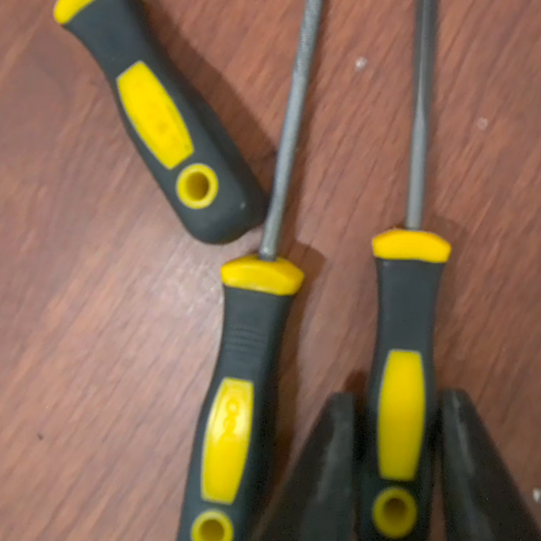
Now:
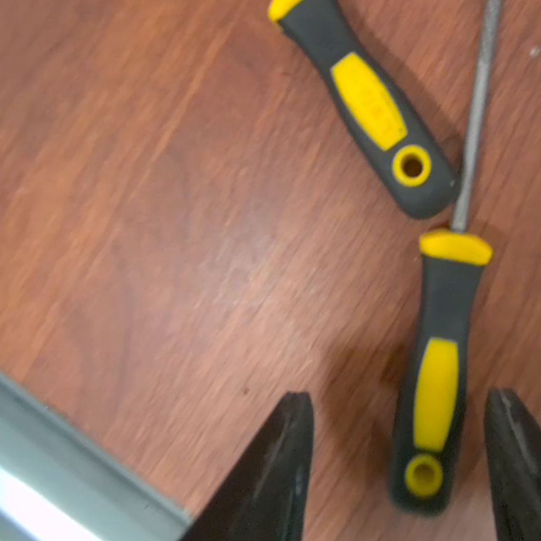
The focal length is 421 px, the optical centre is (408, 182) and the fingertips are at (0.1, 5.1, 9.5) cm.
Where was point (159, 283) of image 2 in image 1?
out of view
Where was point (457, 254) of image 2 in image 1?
[257, 284]
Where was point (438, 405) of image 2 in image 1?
[229, 453]
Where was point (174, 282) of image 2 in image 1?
out of view
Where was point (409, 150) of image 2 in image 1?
[195, 168]
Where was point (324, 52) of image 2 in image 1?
[113, 60]
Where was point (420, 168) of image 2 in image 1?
[206, 189]
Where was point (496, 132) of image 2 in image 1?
[319, 148]
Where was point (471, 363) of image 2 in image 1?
[285, 401]
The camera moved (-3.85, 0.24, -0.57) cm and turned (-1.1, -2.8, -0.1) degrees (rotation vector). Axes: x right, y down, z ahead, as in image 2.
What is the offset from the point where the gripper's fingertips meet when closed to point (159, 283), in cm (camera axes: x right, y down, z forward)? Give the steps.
Match in image 1: out of view, so can't triangulate
Depth ≈ 10.8 cm
Right of the camera ≈ -6.4 cm
Down from the camera ≈ 2.4 cm
From the fingertips = (right, down, depth) - fingertips = (-6.4, 2.4, 10.8) - (0.1, 5.1, 9.5) = (-6.5, -2.7, 1.3) cm
If I closed now, would that point be between the fingertips? no
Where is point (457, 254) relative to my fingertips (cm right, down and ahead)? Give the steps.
Match in image 1: (257, 284)
Lens distortion: small
Without the rotation = (257, 284) rotated by (1.1, 2.8, 0.1) degrees = (280, 274)
Disparity in x = 280 - 457 = -177 px
Pixels from centre = 280 - 408 = -128 px
Depth = (focal length * move right - pixels from centre * move ahead) / disparity = (421 * (-3.85) - (-128) * (-0.57)) / (-177) = (-1620.85 - 72.96) / (-177) = -1693.81 / (-177) = 9.6 cm
Right of the camera = (x - centre x) * depth / focal length = (457 - 408) * 9.6 / 421 = 1.1 cm
Down from the camera = (y - centre y) * depth / focal length = (254 - 182) * 9.6 / 421 = 1.6 cm
From the fingertips = (right, down, depth) - fingertips = (1.1, 1.6, 9.6) - (0.1, 5.1, 9.5) = (1.0, -3.5, 0.1) cm
If I closed now, would that point be between the fingertips? no
